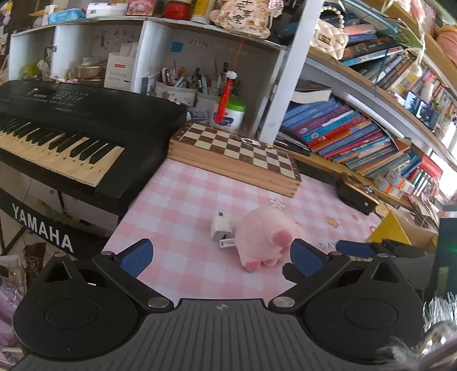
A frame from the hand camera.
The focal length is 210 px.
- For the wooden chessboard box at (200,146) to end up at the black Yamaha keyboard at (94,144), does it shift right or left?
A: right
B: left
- B: left
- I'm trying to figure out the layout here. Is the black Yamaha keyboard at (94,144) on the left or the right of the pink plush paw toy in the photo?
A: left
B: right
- A: left
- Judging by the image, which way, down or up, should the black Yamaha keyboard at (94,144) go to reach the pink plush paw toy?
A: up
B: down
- B: down
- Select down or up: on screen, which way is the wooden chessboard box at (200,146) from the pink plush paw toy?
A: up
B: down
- A: up
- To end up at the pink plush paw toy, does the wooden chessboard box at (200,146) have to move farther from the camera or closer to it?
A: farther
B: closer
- B: closer
